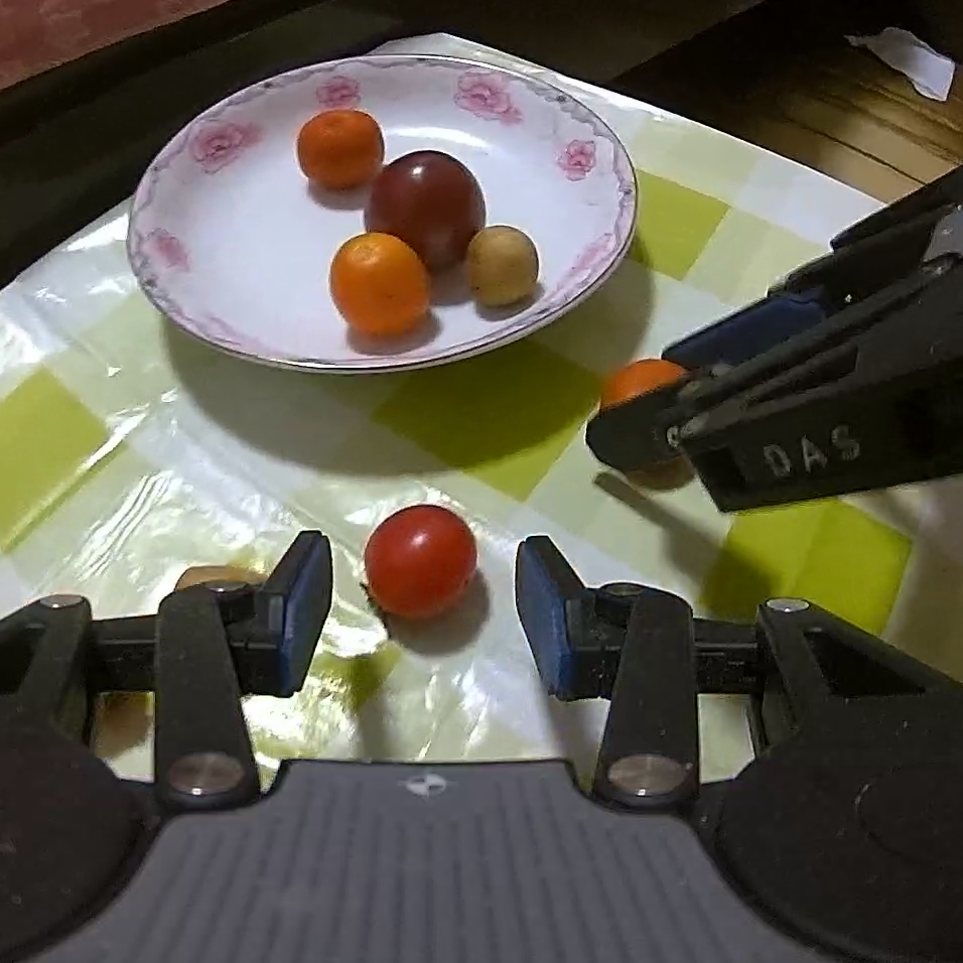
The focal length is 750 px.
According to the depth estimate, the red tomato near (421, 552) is 14.8 cm from the camera.
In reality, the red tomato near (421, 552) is 2.3 cm wide.
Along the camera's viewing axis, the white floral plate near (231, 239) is 27.6 cm out.
